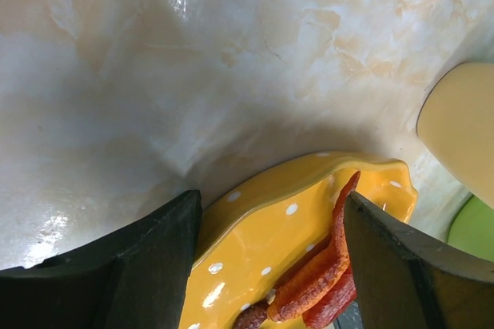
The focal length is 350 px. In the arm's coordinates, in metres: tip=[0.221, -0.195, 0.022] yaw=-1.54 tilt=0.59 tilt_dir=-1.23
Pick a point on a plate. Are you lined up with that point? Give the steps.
Plate: at (264, 226)
Going straight down, the gripper lands at: (265, 198)
Offset right in the image ≈ 0.001 m
Offset up in the image ≈ -0.024 m
Image right, in the arm's axes = (cos(yaw), sin(yaw)) = (cos(-1.54), sin(-1.54)) = (0.031, -1.000)
Image up, in the arm's axes = (-sin(yaw), cos(yaw)) = (1.000, 0.031)
Move = offset right × image right + offset up × image up = 0.001 × (0.031, -1.000) + (-0.024) × (1.000, 0.031) = (-0.024, -0.002) m
Target = tip + move = (0.221, -0.195) + (-0.024, -0.002) = (0.197, -0.197) m
Distance to move = √((-0.024)² + (-0.002)²) = 0.024 m
Lined up (within 0.02 m)? 0.024 ≥ 0.02, so no
